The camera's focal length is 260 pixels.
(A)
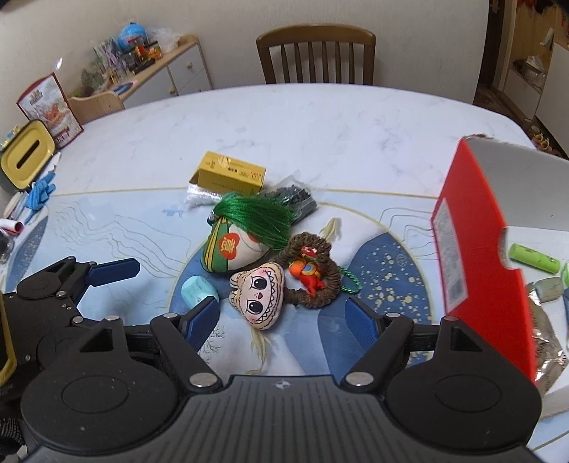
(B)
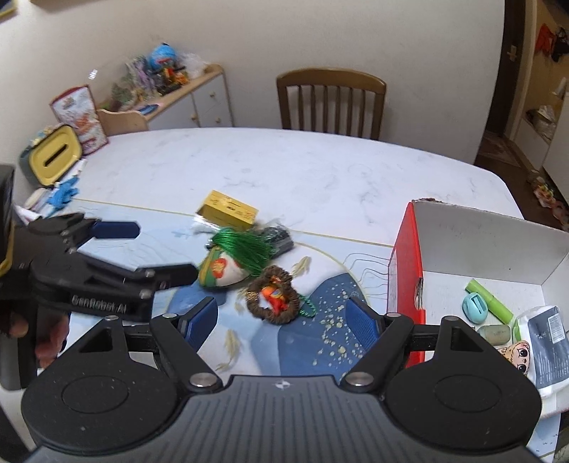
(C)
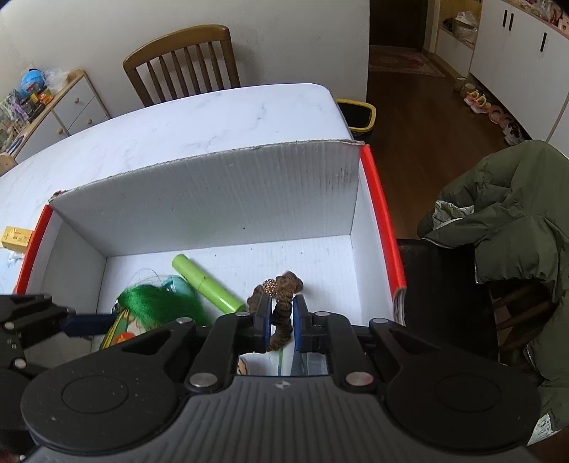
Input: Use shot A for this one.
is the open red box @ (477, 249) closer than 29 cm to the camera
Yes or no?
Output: Yes.
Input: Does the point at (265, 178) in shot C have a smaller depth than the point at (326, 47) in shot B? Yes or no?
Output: Yes.
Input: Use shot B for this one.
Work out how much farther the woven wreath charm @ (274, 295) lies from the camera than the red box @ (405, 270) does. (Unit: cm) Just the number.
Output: 6.3
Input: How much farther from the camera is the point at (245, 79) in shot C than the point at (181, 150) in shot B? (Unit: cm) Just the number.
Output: 44.1
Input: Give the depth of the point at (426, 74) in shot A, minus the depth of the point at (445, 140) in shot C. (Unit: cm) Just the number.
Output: -41.3
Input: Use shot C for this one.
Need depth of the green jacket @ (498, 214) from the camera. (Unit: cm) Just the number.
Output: 36.4
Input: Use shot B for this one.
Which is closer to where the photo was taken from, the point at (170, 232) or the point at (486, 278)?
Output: point at (486, 278)
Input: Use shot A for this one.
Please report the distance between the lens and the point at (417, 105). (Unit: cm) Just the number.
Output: 38.8
